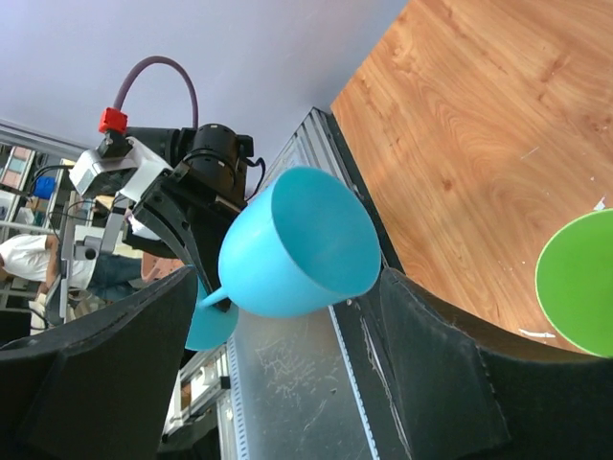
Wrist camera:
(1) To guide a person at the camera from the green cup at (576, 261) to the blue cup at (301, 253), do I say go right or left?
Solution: Left.
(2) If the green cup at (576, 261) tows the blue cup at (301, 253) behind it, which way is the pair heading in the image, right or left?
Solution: Right.
